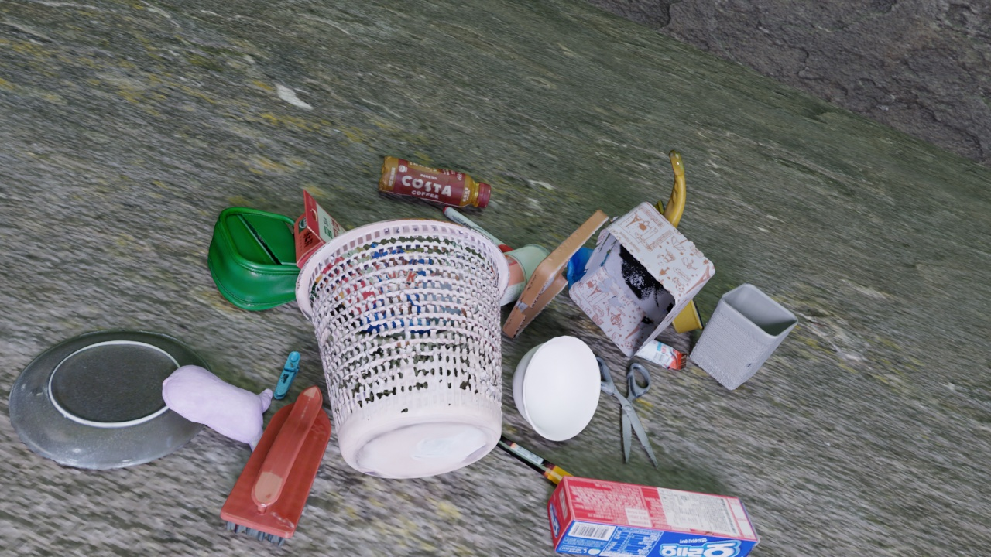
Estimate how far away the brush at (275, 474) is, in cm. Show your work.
Opposite edges: (314, 386), (257, 538)
Real size across the line of sight ≈ 14.8 cm
Apparent size = sqrt((314 - 257)^2 + (538 - 386)^2) = 162 px
Focal length ≈ 710 px
Distance from the camera = focal length * real size / apparent size = 710 * 14.8 / 162 = 64.9 cm
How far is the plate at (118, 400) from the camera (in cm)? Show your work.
Opposite edges: (11, 425), (200, 425)
Real size across the line of sight ≈ 18.1 cm
Apparent size = 200 - 11 = 189 px
Distance from the camera = focal length * real size / apparent size = 710 * 18.1 / 189 = 68.0 cm
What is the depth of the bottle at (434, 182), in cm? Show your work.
Opposite edges: (381, 173), (490, 196)
Real size across the line of sight ≈ 17.6 cm
Apparent size = sqrt((490 - 381)^2 + (196 - 173)^2) = 111 px
Distance from the camera = focal length * real size / apparent size = 710 * 17.6 / 111 = 112.6 cm
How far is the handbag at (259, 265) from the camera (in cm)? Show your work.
Opposite edges: (252, 208), (252, 310)
Real size across the line of sight ≈ 12.5 cm
Apparent size = 310 - 208 = 102 px
Distance from the camera = focal length * real size / apparent size = 710 * 12.5 / 102 = 87.0 cm
